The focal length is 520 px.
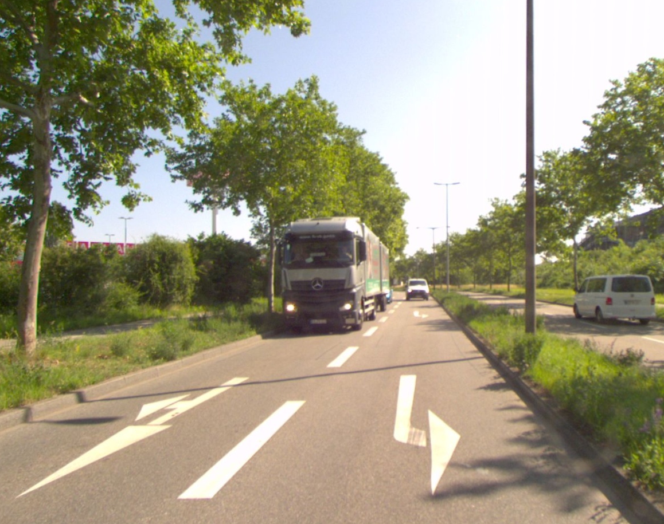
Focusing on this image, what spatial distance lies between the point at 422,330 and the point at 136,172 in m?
9.97

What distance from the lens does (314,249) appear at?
61.5ft

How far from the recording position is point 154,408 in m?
7.73

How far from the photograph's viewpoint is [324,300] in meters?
16.6

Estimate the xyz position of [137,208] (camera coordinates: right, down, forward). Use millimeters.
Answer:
(-4233, -1165, 12585)

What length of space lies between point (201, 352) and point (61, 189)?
4528 mm

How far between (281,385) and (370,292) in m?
11.2

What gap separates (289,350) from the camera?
13554 millimetres

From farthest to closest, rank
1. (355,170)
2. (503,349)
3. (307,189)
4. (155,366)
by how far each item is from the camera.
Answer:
(355,170) → (307,189) → (155,366) → (503,349)

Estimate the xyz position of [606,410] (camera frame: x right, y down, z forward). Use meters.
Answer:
(2.45, 1.32, 4.27)

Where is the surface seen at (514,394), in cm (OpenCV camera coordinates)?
(266, 192, 713)

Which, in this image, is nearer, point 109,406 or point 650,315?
point 109,406

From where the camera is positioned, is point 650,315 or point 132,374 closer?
point 132,374

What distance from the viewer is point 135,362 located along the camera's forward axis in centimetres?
1015

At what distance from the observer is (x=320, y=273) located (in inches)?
655

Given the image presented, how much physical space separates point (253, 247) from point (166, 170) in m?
17.3

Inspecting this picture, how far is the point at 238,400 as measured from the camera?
7900 millimetres

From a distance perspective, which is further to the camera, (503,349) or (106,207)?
(106,207)

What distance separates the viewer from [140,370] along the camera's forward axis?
10.0 meters

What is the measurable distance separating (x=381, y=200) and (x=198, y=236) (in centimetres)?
1323

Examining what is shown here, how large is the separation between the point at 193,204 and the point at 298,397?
16.5 m

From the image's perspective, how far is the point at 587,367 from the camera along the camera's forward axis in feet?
26.1

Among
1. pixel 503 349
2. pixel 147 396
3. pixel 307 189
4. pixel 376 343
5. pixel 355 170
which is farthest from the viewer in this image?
pixel 355 170
